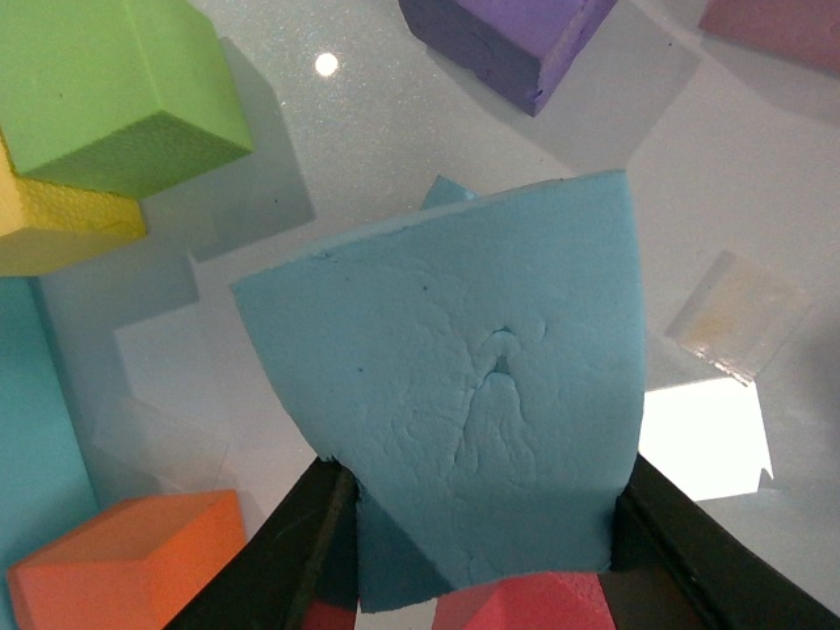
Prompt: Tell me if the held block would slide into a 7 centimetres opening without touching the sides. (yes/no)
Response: Yes

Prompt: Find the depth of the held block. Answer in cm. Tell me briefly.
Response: It's about 8.1 centimetres away.

